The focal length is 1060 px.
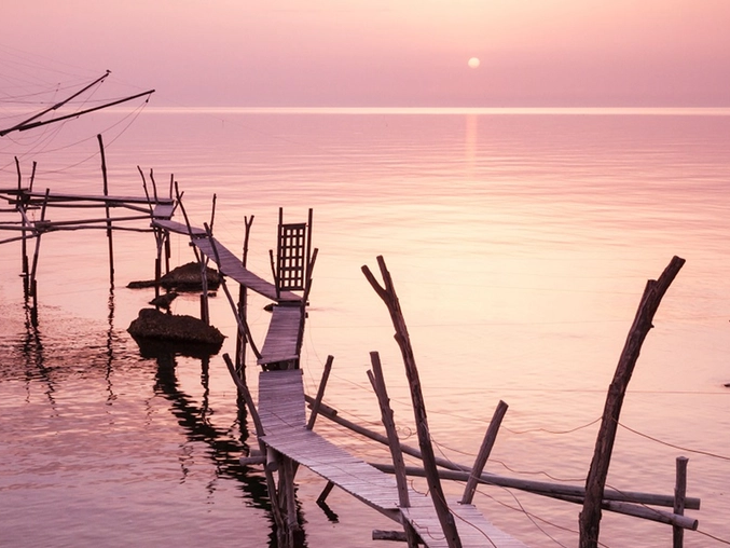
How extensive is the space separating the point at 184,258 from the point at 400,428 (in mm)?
33743

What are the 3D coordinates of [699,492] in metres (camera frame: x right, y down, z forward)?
(7.01, 4.60, 22.65)

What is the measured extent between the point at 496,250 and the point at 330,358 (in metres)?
43.5

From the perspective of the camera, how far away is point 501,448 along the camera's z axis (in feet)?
83.0

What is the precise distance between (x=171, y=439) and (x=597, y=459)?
1505 cm

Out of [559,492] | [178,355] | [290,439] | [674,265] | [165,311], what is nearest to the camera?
[674,265]

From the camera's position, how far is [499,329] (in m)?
40.4

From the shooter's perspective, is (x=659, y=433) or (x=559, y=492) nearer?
(x=559, y=492)

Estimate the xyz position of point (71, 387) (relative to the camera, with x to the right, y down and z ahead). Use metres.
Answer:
(-8.44, 3.27, 29.78)

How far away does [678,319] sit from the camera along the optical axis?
41739 millimetres

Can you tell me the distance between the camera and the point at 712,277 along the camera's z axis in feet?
173

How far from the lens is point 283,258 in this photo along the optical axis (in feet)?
95.8

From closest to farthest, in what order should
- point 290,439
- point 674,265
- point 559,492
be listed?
point 674,265, point 559,492, point 290,439

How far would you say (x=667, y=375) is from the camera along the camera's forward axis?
108ft

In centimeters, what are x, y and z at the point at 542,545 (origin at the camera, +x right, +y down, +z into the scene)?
(332, 508, 1989)

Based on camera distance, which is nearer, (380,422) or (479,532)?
(479,532)

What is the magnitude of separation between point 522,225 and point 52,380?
51.0 m

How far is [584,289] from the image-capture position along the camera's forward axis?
50.0 metres

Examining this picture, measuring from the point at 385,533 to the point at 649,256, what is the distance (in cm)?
4962

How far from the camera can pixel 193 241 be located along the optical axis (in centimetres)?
3420

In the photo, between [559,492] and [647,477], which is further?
[647,477]

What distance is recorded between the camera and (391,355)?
3509cm

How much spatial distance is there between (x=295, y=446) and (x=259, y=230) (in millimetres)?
55940
